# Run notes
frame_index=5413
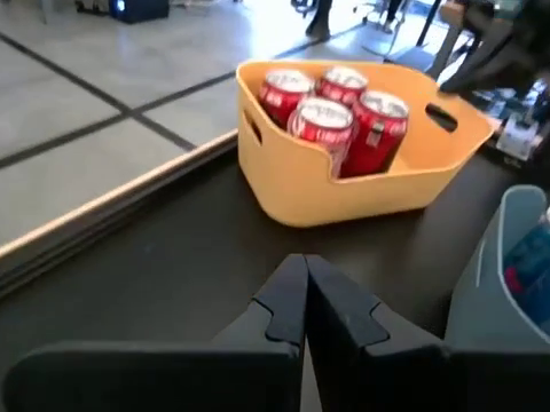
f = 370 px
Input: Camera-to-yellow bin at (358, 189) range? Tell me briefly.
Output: About 37.2 cm from the camera.
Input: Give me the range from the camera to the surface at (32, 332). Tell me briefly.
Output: Approximately 27.7 cm.
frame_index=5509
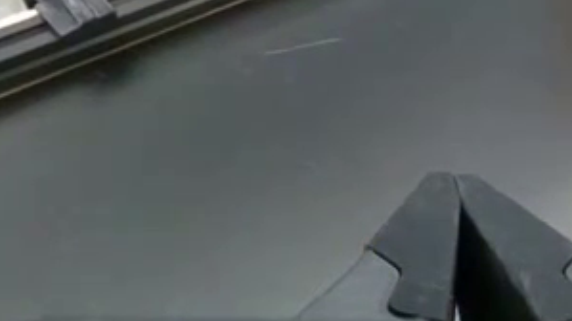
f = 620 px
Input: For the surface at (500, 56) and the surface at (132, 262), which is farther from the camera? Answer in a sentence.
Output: The surface at (500, 56) is further.
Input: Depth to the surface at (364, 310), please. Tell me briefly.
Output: Looks like 6.2 cm.
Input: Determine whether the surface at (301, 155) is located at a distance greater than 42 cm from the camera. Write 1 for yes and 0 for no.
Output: 0
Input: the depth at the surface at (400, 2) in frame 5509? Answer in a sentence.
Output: The depth is 31.8 cm.
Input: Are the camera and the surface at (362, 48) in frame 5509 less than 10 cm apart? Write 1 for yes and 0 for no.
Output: 0
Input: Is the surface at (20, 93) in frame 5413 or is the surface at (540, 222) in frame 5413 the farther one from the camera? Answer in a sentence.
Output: The surface at (20, 93) in frame 5413 is further away.
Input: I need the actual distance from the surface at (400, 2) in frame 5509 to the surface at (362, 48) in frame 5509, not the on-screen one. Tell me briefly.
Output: approx 3.8 cm
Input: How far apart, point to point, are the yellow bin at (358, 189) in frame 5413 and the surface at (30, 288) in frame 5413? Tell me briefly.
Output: Around 30.7 cm, point to point.
